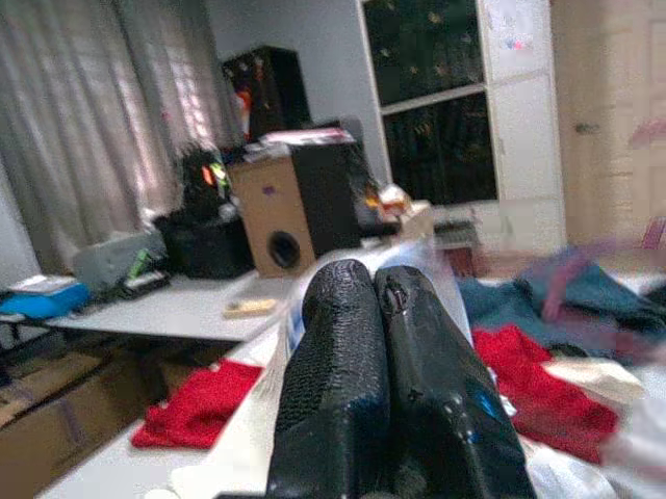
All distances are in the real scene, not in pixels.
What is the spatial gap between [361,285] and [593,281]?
24.50 inches

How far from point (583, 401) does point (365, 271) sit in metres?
0.438

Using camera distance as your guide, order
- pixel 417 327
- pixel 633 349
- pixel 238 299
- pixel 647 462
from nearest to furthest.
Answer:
pixel 417 327 < pixel 647 462 < pixel 633 349 < pixel 238 299

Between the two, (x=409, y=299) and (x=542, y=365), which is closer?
(x=409, y=299)

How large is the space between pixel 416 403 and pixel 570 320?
0.564 m

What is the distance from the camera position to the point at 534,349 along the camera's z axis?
49.3 cm

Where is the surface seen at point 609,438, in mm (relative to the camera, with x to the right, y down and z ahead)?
(264, 184, 408)

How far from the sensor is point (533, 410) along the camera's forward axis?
1.389 feet

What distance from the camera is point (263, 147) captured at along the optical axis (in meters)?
1.051

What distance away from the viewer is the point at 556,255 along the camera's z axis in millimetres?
620

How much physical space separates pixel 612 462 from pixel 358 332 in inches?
17.58

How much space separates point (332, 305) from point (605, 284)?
25.47 inches

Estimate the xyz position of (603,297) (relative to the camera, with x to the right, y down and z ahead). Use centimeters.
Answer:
(35.6, 6.6, 56.3)

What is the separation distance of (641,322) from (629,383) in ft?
0.563

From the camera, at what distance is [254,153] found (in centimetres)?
106.1

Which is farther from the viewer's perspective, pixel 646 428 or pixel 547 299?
pixel 547 299

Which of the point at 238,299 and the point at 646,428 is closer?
the point at 646,428

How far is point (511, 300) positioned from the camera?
2.069 feet

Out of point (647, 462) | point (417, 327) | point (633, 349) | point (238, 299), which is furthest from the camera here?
point (238, 299)

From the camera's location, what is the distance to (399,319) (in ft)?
0.239

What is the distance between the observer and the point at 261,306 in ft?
2.990

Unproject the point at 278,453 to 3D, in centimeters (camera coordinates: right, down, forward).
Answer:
(-0.8, 2.7, 5.6)

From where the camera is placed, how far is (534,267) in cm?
61.6
